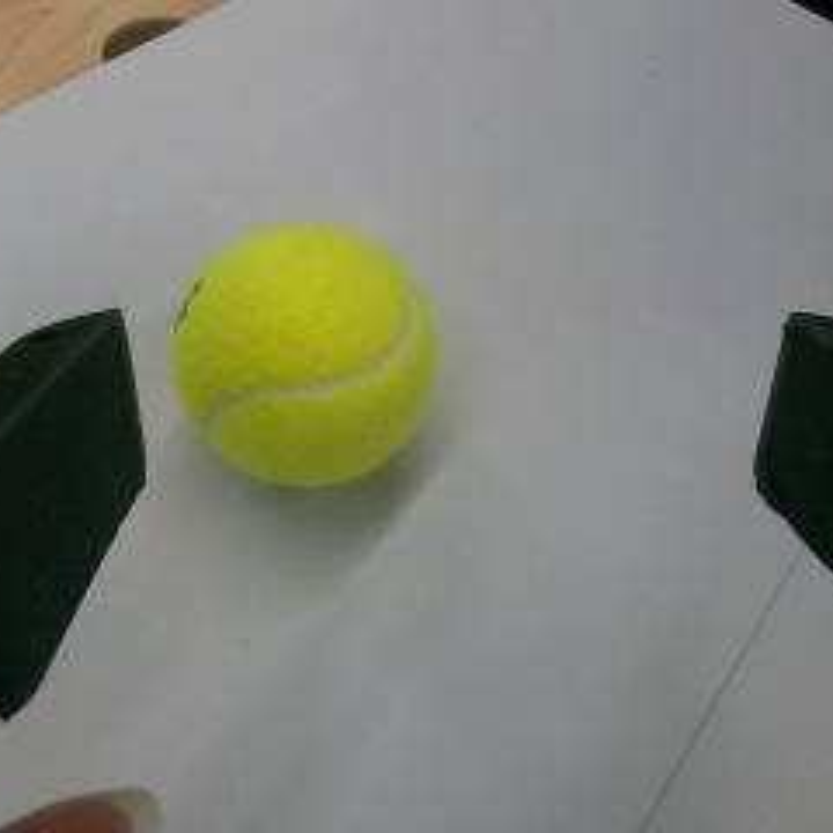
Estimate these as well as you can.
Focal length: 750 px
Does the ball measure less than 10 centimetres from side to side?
yes

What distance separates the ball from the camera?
about 16 centimetres

